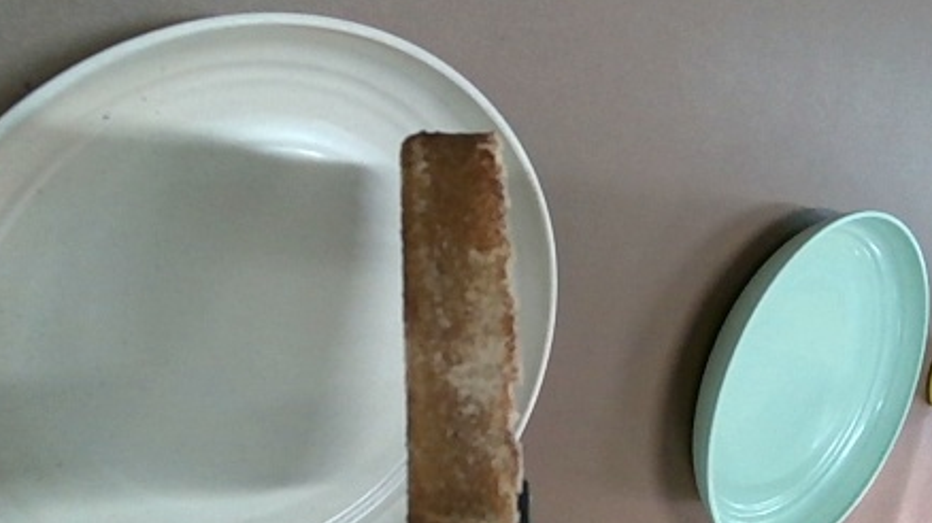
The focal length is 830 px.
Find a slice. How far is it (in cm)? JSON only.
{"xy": [460, 379], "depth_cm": 12.0}
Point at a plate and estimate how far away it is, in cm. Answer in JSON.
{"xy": [35, 315], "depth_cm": 20.6}
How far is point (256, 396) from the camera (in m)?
0.247
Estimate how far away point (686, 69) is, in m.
0.353
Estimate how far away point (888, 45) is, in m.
0.448
